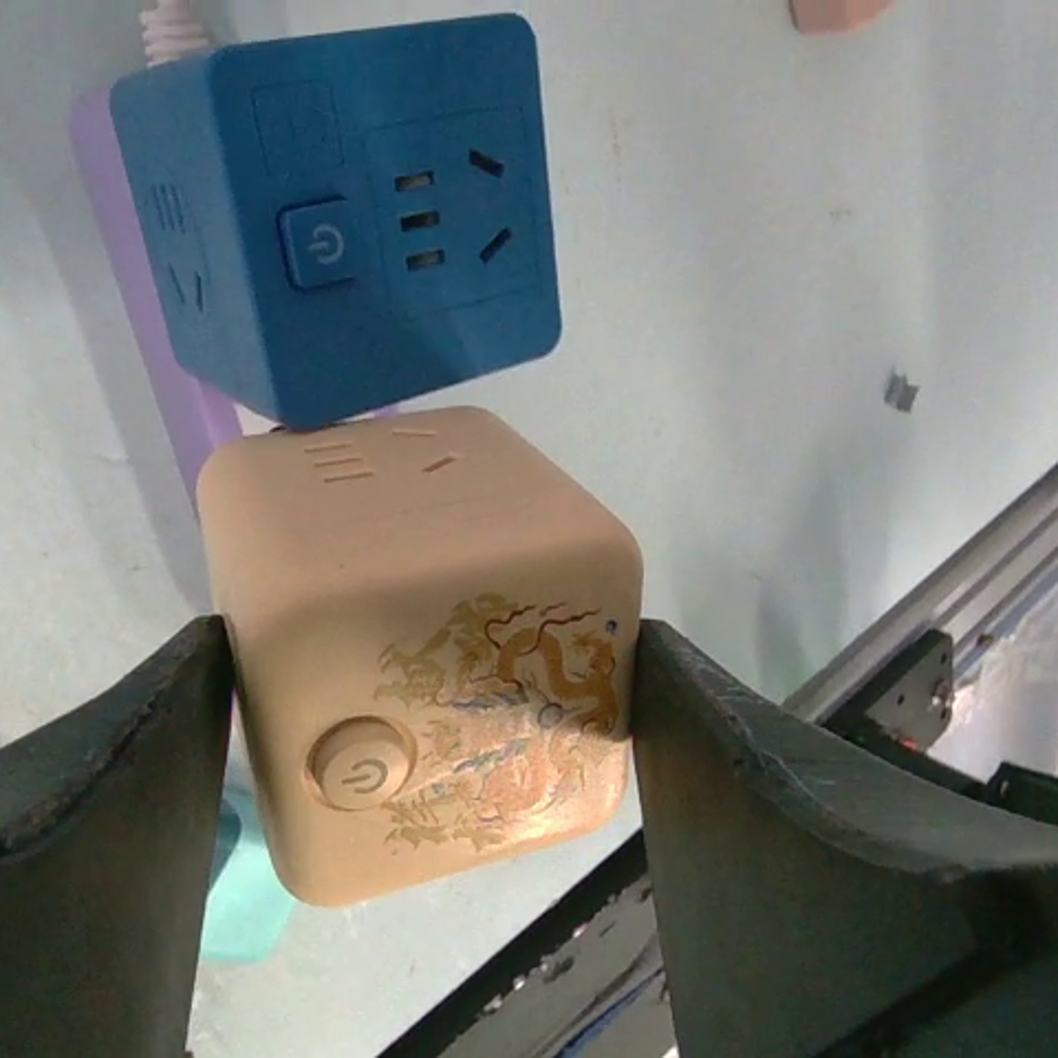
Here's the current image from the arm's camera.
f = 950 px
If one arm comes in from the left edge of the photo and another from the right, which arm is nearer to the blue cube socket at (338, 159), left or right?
left
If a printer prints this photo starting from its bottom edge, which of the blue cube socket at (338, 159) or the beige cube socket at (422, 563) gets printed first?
the beige cube socket
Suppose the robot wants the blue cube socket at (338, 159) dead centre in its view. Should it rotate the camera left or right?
left
